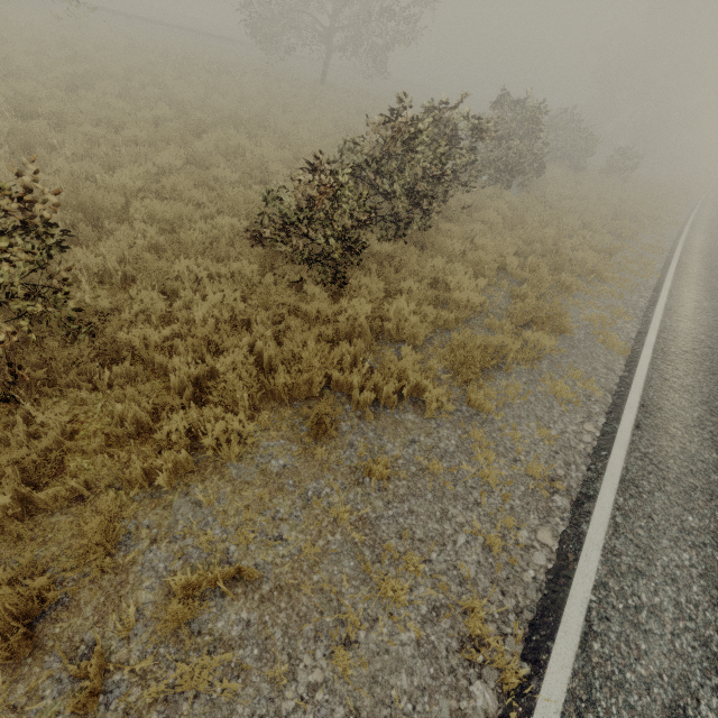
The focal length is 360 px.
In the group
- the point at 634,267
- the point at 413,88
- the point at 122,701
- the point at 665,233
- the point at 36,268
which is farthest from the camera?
the point at 413,88

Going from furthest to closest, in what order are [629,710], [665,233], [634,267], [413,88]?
[413,88] > [665,233] > [634,267] > [629,710]

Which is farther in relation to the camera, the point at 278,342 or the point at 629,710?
the point at 278,342

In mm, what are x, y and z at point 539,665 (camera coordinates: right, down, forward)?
(1503, 2561, 2996)

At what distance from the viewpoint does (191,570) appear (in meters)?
3.03

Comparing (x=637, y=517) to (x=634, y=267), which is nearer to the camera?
(x=637, y=517)

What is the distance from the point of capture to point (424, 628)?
3105mm

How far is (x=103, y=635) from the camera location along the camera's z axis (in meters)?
2.61

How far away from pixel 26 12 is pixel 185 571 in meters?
33.2

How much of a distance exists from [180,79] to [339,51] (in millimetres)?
17553

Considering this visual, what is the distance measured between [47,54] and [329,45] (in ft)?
59.4

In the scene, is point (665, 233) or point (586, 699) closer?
point (586, 699)

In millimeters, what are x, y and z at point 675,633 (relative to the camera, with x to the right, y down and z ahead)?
(2969, 2570, 3363)

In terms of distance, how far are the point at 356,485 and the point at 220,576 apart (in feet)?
5.27

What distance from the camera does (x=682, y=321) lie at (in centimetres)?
928

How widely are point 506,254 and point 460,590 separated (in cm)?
873

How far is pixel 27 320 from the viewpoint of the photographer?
4004 mm

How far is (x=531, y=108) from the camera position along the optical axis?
664 inches

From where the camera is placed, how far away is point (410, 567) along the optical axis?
3.37 m

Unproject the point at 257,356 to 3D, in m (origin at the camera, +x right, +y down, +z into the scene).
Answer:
(-1.48, -0.04, 5.22)

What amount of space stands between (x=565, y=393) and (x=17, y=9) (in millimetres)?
34148

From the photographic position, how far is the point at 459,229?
9828 mm

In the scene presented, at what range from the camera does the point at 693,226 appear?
20719mm
